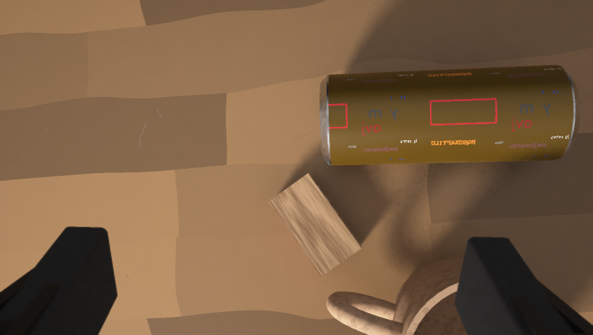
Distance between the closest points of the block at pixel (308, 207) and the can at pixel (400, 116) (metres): 0.013
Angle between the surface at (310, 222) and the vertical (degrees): 90
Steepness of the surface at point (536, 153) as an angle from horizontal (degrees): 64
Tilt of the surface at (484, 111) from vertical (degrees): 87
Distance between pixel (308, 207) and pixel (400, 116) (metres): 0.079
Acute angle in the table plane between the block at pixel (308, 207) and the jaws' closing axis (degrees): 53
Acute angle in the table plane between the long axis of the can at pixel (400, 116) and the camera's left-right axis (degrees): 1
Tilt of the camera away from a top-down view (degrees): 7
